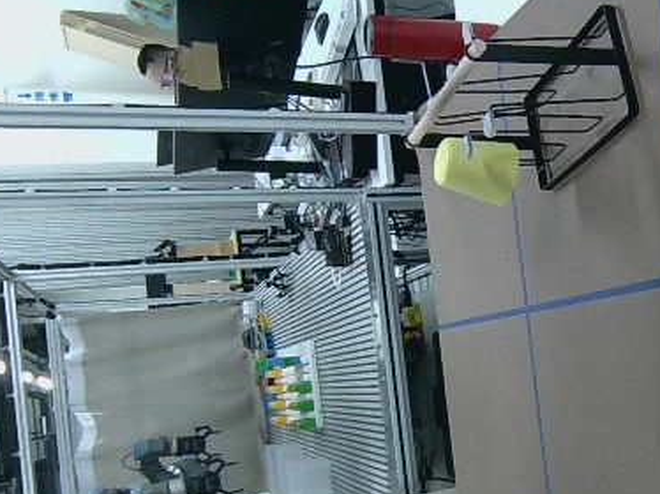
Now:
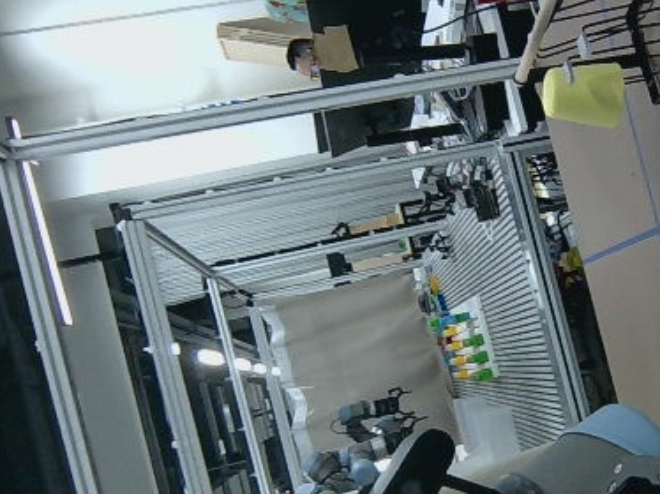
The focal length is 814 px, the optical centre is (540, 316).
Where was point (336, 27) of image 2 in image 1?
[205, 44]
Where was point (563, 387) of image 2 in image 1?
[394, 449]
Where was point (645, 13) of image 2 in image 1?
[544, 102]
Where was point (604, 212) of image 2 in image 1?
[470, 283]
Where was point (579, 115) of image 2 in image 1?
[469, 188]
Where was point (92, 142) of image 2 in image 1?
out of view
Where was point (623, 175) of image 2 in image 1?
[497, 250]
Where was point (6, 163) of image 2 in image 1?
out of view
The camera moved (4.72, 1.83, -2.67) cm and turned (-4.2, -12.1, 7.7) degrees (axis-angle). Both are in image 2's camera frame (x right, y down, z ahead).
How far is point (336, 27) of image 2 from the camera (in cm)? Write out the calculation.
In image 1: (205, 44)
Lens distortion: small
Corrected for the turn = (205, 44) rotated by (4.2, 12.1, -7.7) degrees = (351, 31)
Shift in x = 351 - 336 = 15 px
Pixels from centre = 351 - 540 = -189 px
Depth = (focal length * move right - pixels from centre * move ahead) / shift = (814 * 4.72 - (-189) * (-2.67)) / 15 = (3842.08 - 504.63) / 15 = 3337.45 / 15 = 222.5 cm
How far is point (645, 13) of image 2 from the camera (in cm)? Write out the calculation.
In image 1: (544, 102)
Lens distortion: small
Corrected for the turn = (544, 102) rotated by (4.2, 12.1, -7.7) degrees = (686, 21)
Shift in x = 686 - 645 = 41 px
Pixels from centre = 686 - 540 = 146 px
Depth = (focal length * move right - pixels from centre * move ahead) / shift = (814 * 4.72 - 146 * (-2.67)) / 41 = (3842.08 - (-389.82)) / 41 = 4231.9 / 41 = 103.2 cm
